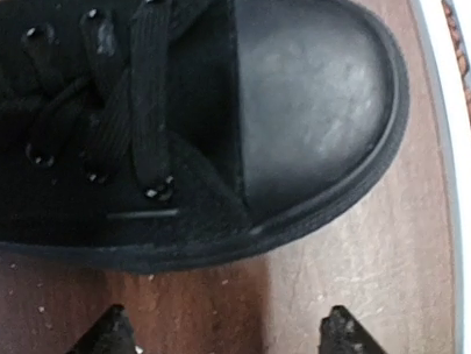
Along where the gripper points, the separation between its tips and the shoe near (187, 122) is 2.1 centimeters.
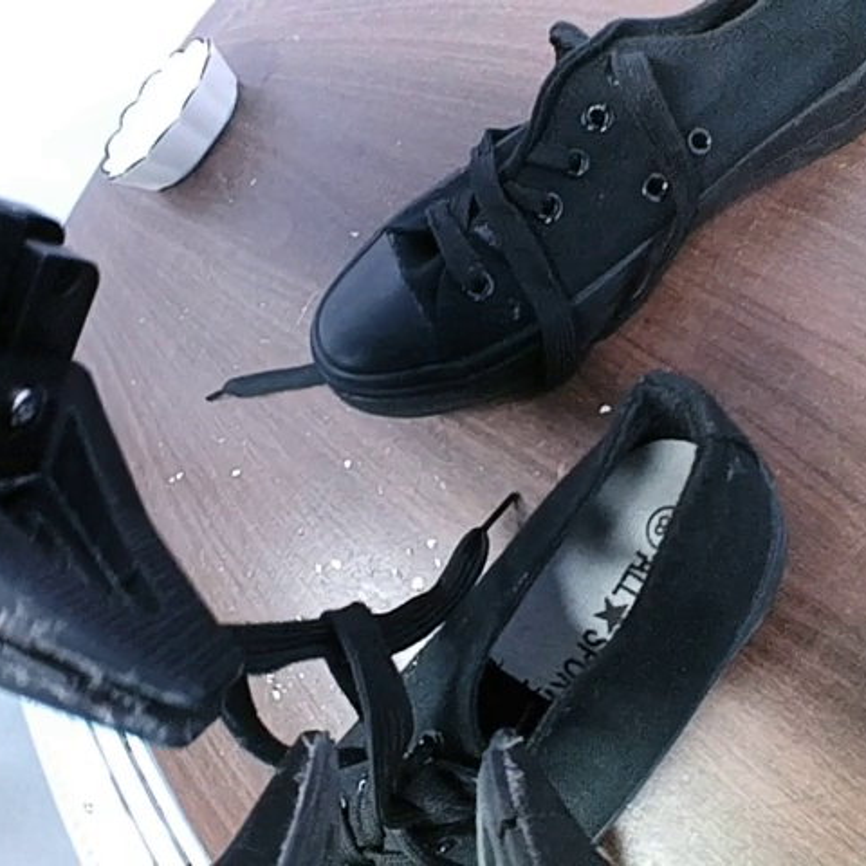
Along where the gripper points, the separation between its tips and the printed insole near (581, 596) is 6.6 centimeters.
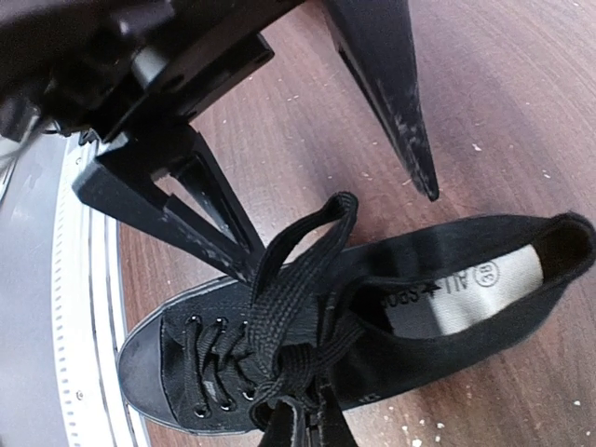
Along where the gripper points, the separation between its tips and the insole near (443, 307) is 4.4 centimeters.
